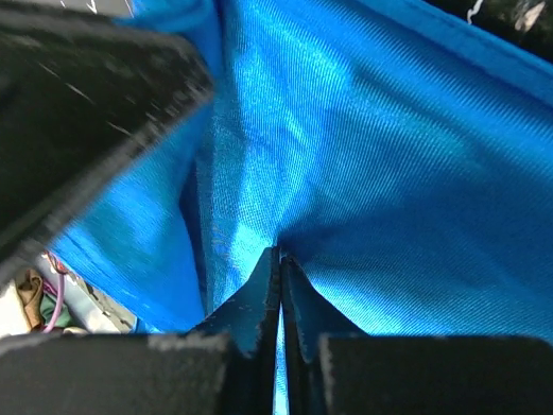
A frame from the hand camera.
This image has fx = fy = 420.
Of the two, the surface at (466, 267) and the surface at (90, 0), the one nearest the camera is the surface at (466, 267).
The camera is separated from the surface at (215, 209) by 151 mm.
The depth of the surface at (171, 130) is 88 mm.
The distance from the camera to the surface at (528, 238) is 84 mm.
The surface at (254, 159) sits 127 mm from the camera.
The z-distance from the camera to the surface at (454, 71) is 75 mm.
